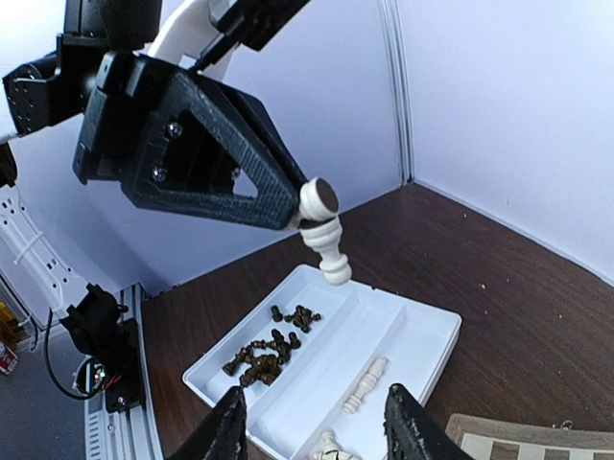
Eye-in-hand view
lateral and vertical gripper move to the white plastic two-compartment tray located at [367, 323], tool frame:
right by 8 cm, down by 22 cm
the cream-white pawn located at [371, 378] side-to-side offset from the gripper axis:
right by 7 cm
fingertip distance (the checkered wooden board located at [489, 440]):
29 cm
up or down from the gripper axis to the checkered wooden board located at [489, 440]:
down
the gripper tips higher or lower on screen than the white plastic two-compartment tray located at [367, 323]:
lower
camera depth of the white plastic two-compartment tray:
45 cm
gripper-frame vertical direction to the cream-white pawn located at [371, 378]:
down
